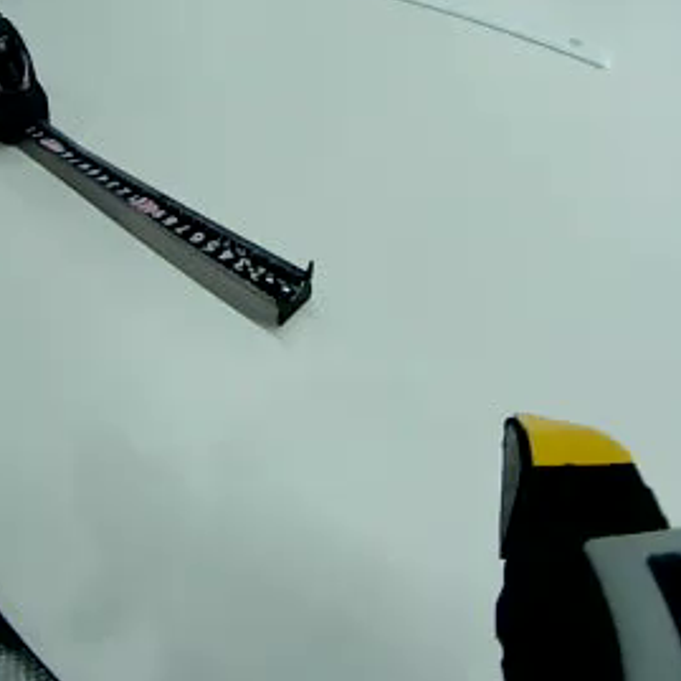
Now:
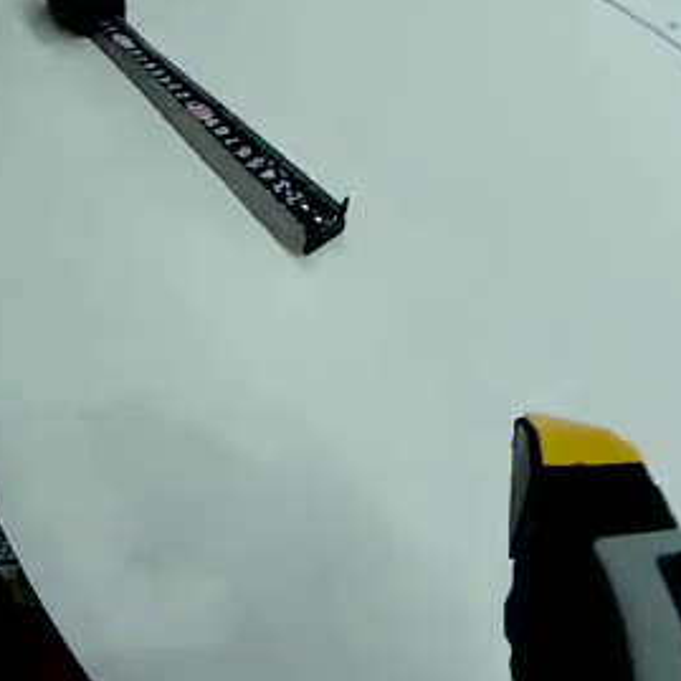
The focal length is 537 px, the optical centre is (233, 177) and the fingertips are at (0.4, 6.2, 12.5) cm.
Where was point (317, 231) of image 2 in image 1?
[287, 301]
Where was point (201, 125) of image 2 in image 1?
[148, 218]
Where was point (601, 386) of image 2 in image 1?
[580, 403]
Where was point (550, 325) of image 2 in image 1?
[519, 347]
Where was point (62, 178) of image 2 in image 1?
[14, 287]
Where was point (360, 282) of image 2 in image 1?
[336, 345]
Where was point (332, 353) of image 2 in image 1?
[325, 414]
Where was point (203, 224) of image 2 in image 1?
[166, 312]
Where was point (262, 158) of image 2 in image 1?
[216, 240]
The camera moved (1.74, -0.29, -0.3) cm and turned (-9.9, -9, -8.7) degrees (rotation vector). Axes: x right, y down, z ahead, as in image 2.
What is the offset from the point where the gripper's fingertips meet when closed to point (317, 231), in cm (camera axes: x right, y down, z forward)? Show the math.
Match in image 1: (287, 301)
Lens distortion: small
With the camera's turn undone = (287, 301) rotated by (9.9, 9, 8.7) degrees = (359, 221)
Parallax in x = 359 − 317 = 42 px
Pixels from centre = 359 − 233 = 126 px
Depth = (focal length × move right − pixels from centre × move ahead) ÷ parallax = (537 × 1.74 − 126 × (-0.3)) ÷ 42 = (934.38 − (-37.8)) ÷ 42 = 972.18 ÷ 42 = 23.1 cm
Right of the camera = (x − centre x) × depth ÷ focal length = (317 − 233) × 23.1 ÷ 537 = 3.6 cm
Down from the camera = (y − centre y) × depth ÷ focal length = (231 − 177) × 23.1 ÷ 537 = 2.3 cm
From the fingertips = (right, down, depth) − fingertips = (3.6, 2.3, 23.1) − (0.4, 6.2, 12.5) = (3.2, -3.9, 10.6) cm
Would closing now pinch that exact spot? no
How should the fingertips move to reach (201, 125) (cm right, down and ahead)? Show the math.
Match in image 1: (148, 218)
Lens distortion: small
With the camera's turn undone = (148, 218) rotated by (9.9, 9, 8.7) degrees = (235, 118)
Parallax in x = 235 − 201 = 34 px
Pixels from centre = 235 − 233 = 2 px
Depth = (focal length × move right − pixels from centre × move ahead) ÷ parallax = (537 × 1.74 − 2 × (-0.3)) ÷ 34 = (934.38 − (-0.6)) ÷ 34 = 934.98 ÷ 34 = 27.5 cm
Right of the camera = (x − centre x) × depth ÷ focal length = (201 − 233) × 27.5 ÷ 537 = -1.6 cm
Down from the camera = (y − centre y) × depth ÷ focal length = (125 − 177) × 27.5 ÷ 537 = -2.7 cm
From the fingertips = (right, down, depth) − fingertips = (-1.6, -2.7, 27.5) − (0.4, 6.2, 12.5) = (-2.0, -8.9, 15.0) cm
Would closing now pinch that exact spot? no
